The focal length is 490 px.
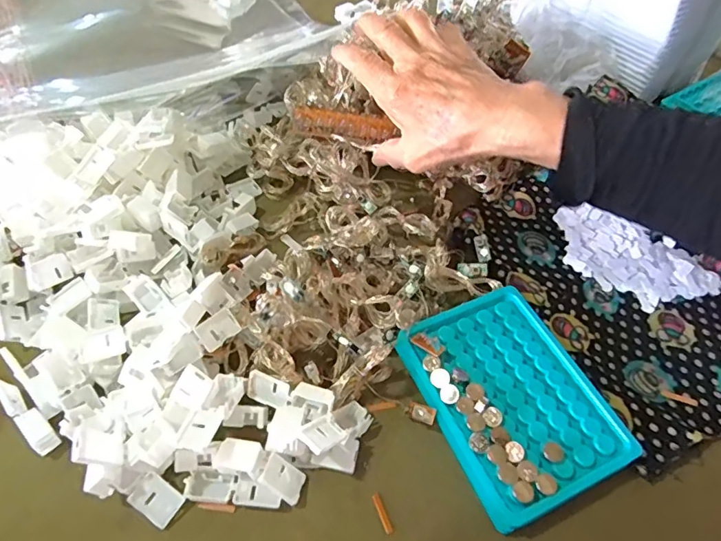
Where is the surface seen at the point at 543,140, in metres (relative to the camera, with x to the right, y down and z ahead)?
(0.112, -0.080, 0.302)

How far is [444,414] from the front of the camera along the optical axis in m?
0.307

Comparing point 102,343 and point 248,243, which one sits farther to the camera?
point 248,243

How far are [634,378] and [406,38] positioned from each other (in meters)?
0.287

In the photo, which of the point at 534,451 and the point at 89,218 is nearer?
the point at 534,451

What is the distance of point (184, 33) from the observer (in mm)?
577

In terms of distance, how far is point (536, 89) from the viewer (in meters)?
0.315

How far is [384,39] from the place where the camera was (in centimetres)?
36.2

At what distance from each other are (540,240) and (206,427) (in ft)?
0.960

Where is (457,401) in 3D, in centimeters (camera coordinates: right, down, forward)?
(6.0, 8.1, 30.4)

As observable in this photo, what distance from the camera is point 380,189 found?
424 mm

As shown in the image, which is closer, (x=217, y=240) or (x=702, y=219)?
(x=702, y=219)

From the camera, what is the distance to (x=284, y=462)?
293 mm

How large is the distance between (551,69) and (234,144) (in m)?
0.310

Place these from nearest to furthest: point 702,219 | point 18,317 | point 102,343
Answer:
point 702,219
point 102,343
point 18,317

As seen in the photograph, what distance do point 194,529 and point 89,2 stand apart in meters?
0.579

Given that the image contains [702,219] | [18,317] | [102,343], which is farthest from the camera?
[18,317]

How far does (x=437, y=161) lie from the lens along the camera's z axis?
345 mm

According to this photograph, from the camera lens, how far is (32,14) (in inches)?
21.79

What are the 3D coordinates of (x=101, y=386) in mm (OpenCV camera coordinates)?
(-169, 76, 322)

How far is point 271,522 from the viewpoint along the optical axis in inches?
11.18

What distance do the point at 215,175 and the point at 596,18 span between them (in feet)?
1.328

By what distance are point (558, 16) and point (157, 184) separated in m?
0.436
